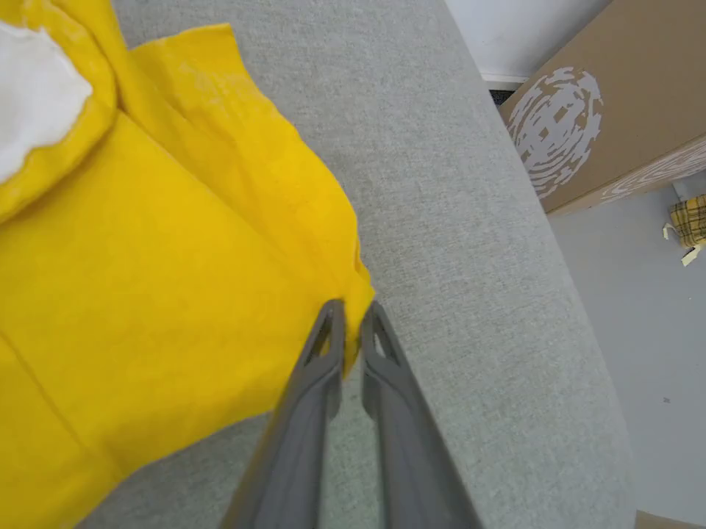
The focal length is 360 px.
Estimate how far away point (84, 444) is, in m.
0.08
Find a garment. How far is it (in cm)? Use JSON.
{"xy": [106, 292], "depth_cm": 9.5}
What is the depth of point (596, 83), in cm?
52.4
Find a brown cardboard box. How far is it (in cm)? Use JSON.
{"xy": [685, 78], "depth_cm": 43.2}
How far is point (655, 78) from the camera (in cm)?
46.0
